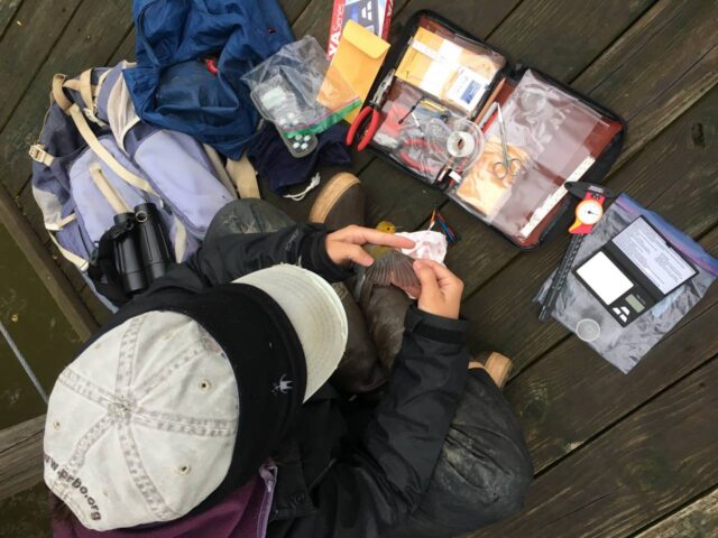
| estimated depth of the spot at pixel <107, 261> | 1.28 m |
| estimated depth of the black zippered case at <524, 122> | 1.19 m |
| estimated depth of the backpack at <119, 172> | 1.29 m |
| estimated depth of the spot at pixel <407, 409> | 1.05 m |
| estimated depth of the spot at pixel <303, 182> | 1.34 m |
